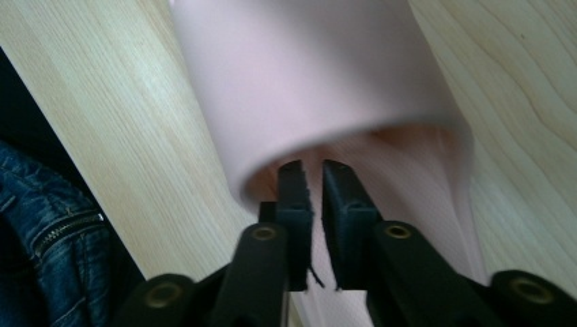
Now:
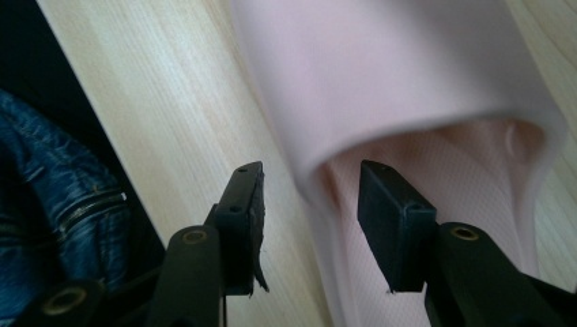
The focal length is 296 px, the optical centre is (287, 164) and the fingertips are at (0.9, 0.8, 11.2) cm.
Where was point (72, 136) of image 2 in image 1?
[43, 164]
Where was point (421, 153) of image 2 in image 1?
[368, 154]
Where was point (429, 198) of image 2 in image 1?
[375, 195]
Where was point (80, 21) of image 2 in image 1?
[42, 60]
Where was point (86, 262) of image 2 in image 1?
[64, 283]
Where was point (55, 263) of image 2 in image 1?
[33, 289]
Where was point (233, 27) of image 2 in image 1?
[184, 58]
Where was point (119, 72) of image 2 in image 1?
[81, 105]
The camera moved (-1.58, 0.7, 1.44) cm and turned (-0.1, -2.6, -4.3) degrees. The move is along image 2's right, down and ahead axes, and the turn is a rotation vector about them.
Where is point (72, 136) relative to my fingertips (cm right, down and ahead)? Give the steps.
In image 1: (43, 164)
Lens distortion: small
Corrected for the turn = (43, 164) rotated by (0.1, 2.6, 4.3) degrees = (65, 146)
Disparity in y = 146 − 136 = 10 px
Pixels from centre = 146 − 164 = -18 px
Depth = (focal length × move down − pixels from centre × move ahead) / disparity = (296 × 0.7 − (-18) × 1.44) / 10 = (207.2 − (-25.92)) / 10 = 233.12 / 10 = 23.3 cm
Right of the camera ≈ -17.1 cm
Down from the camera ≈ -2.2 cm
From the fingertips = (right, down, depth) − fingertips = (-17.1, -2.2, 23.3) − (0.9, 0.8, 11.2) = (-18.0, -3.0, 12.1) cm
Would the fingertips close on that exact spot? no
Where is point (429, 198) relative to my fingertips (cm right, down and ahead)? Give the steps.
In image 1: (375, 195)
Lens distortion: small
Corrected for the turn = (375, 195) rotated by (0.1, 2.6, 4.3) degrees = (387, 202)
Disparity in x = 387 − 429 = -42 px
Pixels from centre = 387 − 287 = 100 px
Depth = (focal length × move right − pixels from centre × move ahead) / disparity = (296 × (-1.58) − 100 × 1.44) / (-42) = (-467.68 − 144) / (-42) = -611.68 / (-42) = 14.6 cm
Right of the camera = (x − centre x) × depth / focal length = (429 − 287) × 14.6 / 296 = 7.0 cm
Down from the camera = (y − centre y) × depth / focal length = (198 − 164) × 14.6 / 296 = 1.7 cm
From the fingertips = (right, down, depth) − fingertips = (7.0, 1.7, 14.6) − (0.9, 0.8, 11.2) = (6.1, 0.9, 3.4) cm
Would the fingertips close on that exact spot? no
